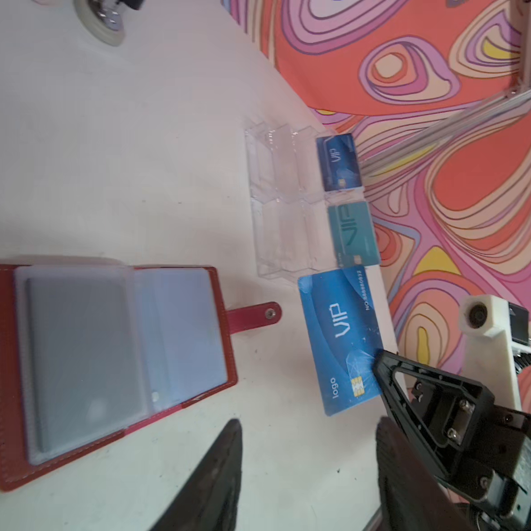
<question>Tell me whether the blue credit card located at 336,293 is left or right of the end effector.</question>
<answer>Right for the blue credit card located at 336,293.</answer>
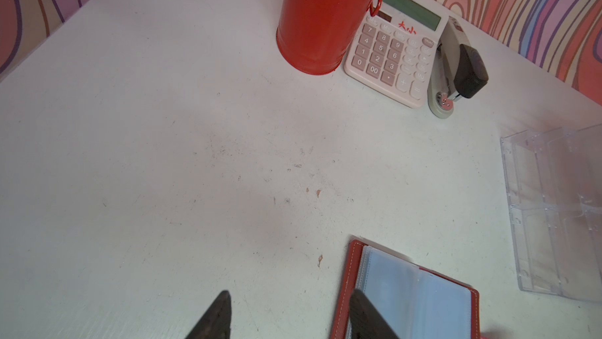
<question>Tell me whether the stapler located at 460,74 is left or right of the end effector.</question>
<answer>Right for the stapler located at 460,74.</answer>
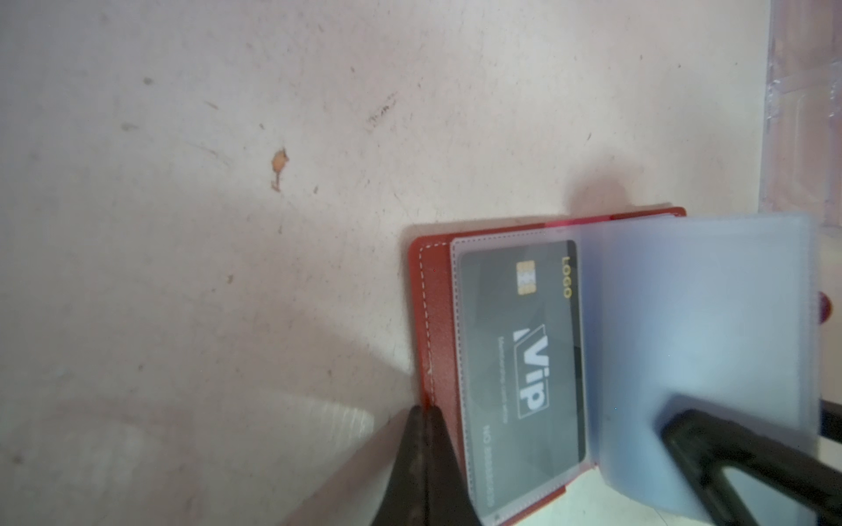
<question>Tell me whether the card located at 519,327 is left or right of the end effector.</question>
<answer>Right for the card located at 519,327.</answer>
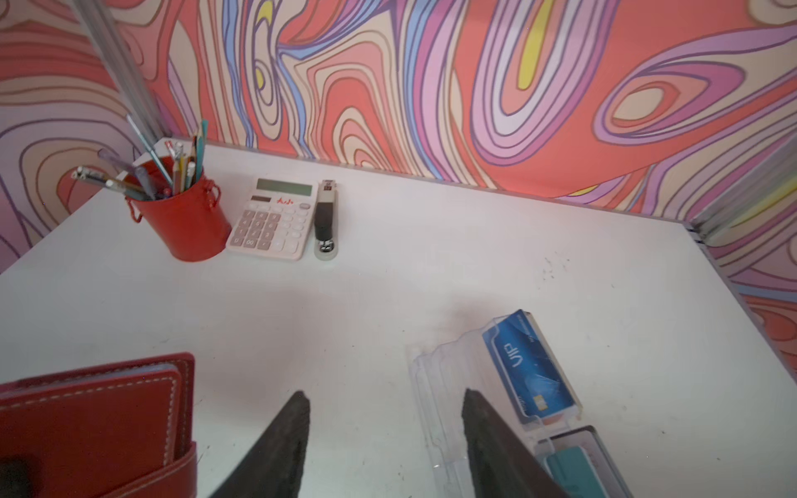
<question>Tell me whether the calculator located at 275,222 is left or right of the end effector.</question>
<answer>Left for the calculator located at 275,222.</answer>
